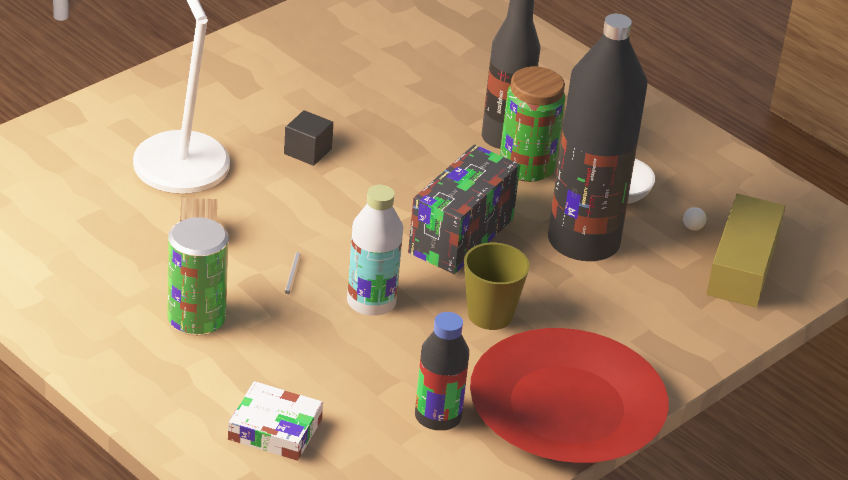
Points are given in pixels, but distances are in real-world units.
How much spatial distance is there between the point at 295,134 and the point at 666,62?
1709 mm

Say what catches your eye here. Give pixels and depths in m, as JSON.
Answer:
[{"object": "box", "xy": [463, 208], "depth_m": 2.675}, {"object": "jar", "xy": [533, 121], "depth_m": 2.803}]

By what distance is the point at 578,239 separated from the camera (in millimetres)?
2734

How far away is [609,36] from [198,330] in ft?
1.85

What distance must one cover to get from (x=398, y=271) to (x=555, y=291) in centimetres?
19.9

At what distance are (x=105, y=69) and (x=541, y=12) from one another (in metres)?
0.87

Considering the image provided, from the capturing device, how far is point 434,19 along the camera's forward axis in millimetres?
3138

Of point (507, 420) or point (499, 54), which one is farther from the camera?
point (499, 54)

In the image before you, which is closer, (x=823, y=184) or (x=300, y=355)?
(x=300, y=355)

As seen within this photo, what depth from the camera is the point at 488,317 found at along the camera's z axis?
103.33 inches

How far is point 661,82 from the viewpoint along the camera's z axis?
14.324 ft

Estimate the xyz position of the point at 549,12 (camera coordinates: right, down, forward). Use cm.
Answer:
(24.5, -44.4, 452.6)

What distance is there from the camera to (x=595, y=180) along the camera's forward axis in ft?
8.78

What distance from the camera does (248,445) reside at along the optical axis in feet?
8.06

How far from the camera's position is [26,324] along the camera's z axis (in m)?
2.58

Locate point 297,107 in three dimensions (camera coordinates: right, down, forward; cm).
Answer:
(-16.1, -16.9, 295.1)

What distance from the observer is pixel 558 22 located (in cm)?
450.1

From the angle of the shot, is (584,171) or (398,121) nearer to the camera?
(584,171)
